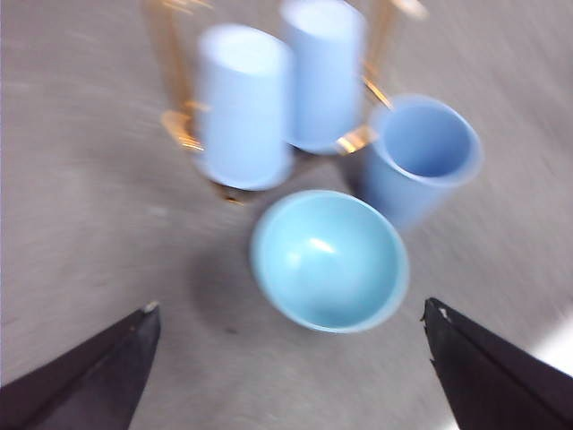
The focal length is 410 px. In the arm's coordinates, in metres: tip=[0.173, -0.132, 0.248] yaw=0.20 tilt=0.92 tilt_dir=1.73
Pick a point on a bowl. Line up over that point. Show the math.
Bowl: pixel (329, 259)
Going straight down, the gripper lands at: (279, 412)
Gap right in the image ≈ 0.043 m
Gap up in the image ≈ 0.124 m
Image right, in the arm's axes = (cos(yaw), sin(yaw)) = (cos(0.20), sin(0.20)) = (0.980, 0.199)
Image up, in the arm's axes = (-sin(yaw), cos(yaw)) = (-0.199, 0.980)
Move = gap right * image right + gap up * image up = 0.043 * (0.980, 0.199) + 0.124 * (-0.199, 0.980) = (0.017, 0.130) m
Goal = tip + move = (0.173, -0.132) + (0.017, 0.130) = (0.190, -0.002) m
Distance to move = sqrt(0.017^2 + 0.130^2) = 0.131 m
Lined up before the move (within 0.02 m)? 0.131 >= 0.02, so no
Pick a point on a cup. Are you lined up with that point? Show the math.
Cup: pixel (424, 154)
Going straight down, the gripper lands at: (279, 412)
Gap right in the image ≈ 0.128 m
Gap up in the image ≈ 0.203 m
Image right, in the arm's axes = (cos(yaw), sin(yaw)) = (cos(0.20), sin(0.20)) = (0.980, 0.199)
Image up, in the arm's axes = (-sin(yaw), cos(yaw)) = (-0.199, 0.980)
Move = gap right * image right + gap up * image up = 0.128 * (0.980, 0.199) + 0.203 * (-0.199, 0.980) = (0.085, 0.224) m
Goal = tip + move = (0.173, -0.132) + (0.085, 0.224) = (0.258, 0.092) m
Distance to move = sqrt(0.085^2 + 0.224^2) = 0.240 m
Lined up (within 0.02 m)? 0.240 >= 0.02, so no
